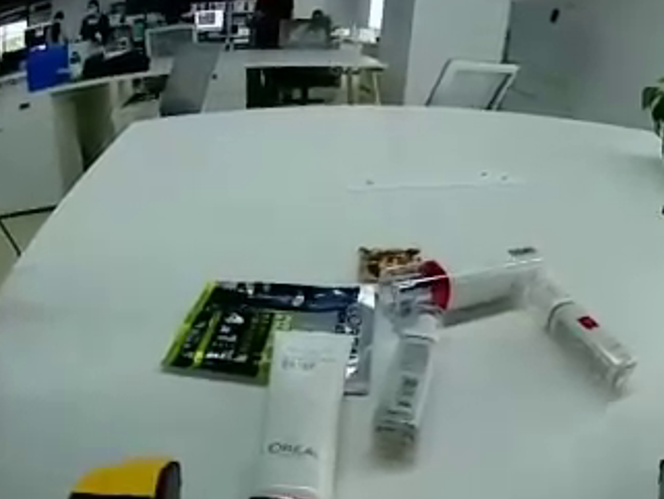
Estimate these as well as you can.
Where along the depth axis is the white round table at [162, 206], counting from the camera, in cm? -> 57.0 cm
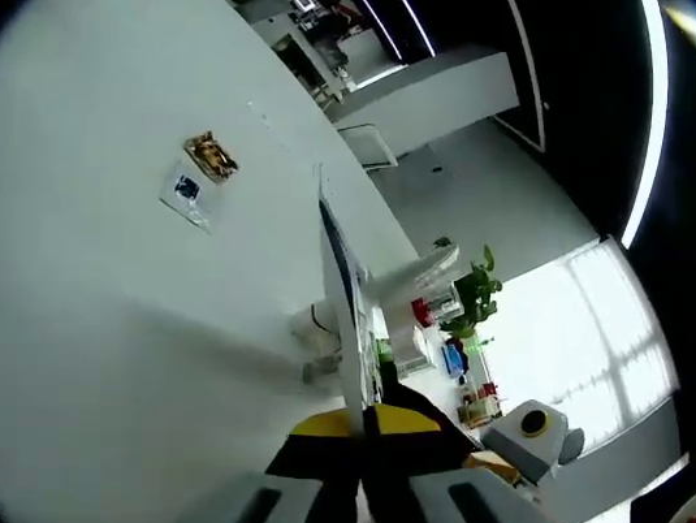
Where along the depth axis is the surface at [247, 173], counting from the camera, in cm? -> 32.7 cm
